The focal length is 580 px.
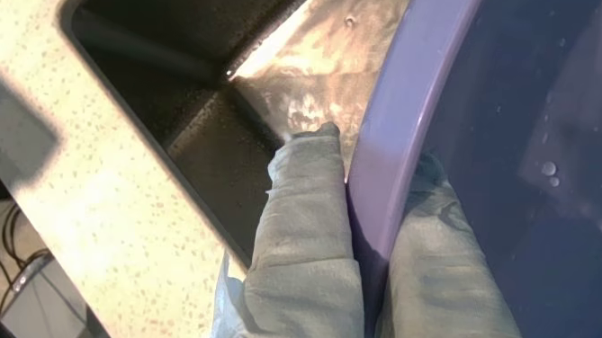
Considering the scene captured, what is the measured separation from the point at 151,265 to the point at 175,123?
0.368ft

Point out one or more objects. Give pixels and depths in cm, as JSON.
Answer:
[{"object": "lilac plate", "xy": [589, 66], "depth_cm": 19.5}]

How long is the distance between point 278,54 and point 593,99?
0.408 meters

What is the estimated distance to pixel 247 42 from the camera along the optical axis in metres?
0.577

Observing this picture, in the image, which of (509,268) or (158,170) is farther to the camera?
(158,170)

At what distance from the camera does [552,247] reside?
0.216 metres

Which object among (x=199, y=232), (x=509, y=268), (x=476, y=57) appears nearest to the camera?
(x=476, y=57)

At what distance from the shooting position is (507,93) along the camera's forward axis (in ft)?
0.578

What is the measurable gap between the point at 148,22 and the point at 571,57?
0.344 metres

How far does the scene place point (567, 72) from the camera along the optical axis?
19.0cm

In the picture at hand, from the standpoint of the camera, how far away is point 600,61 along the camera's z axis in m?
0.197

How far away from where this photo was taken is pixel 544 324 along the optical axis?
0.695 feet

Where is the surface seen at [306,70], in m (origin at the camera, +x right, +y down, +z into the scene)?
(0.006, -0.097, 0.573)

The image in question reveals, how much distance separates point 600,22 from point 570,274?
95 millimetres

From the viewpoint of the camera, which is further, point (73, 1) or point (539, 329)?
point (73, 1)

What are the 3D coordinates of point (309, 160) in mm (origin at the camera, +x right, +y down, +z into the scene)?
(2, -2, 121)

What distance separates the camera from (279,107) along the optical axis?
573mm

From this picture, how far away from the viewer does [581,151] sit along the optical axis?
211mm
